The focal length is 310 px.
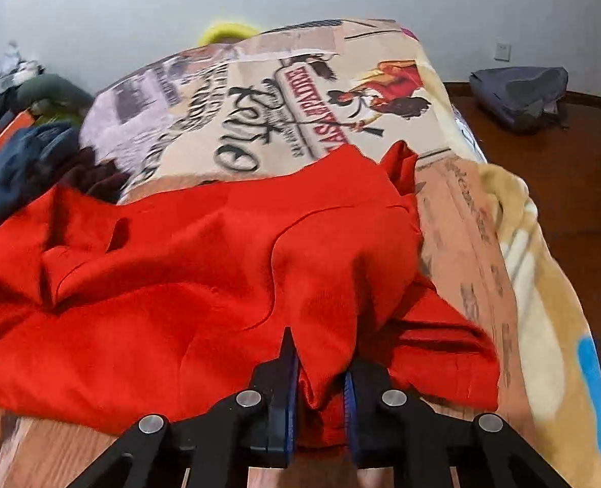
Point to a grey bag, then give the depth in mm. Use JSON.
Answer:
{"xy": [520, 95], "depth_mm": 895}

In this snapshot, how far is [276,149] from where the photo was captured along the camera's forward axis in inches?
14.40

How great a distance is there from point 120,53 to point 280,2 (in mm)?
809

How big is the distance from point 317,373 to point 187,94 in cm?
60.4

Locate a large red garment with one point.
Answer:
(182, 291)

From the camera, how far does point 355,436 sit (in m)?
0.06

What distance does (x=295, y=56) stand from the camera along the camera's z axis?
0.51 metres

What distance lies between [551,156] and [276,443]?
1345mm

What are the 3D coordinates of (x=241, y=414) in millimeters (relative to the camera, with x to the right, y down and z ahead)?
(-15, 42, 68)

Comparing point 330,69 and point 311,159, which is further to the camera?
point 330,69

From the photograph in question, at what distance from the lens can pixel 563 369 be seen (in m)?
0.14

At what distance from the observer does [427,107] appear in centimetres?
40.7

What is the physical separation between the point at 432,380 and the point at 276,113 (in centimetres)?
42.2

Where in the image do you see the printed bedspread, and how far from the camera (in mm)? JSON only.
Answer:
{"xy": [273, 92], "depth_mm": 488}

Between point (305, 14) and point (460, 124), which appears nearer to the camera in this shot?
point (460, 124)

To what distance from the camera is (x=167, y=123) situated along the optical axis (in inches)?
19.63

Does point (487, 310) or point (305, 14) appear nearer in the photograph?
point (487, 310)

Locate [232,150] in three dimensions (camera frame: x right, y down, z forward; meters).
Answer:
(-0.082, -0.112, 0.359)

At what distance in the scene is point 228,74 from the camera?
1.685 feet

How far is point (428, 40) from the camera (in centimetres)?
108.0
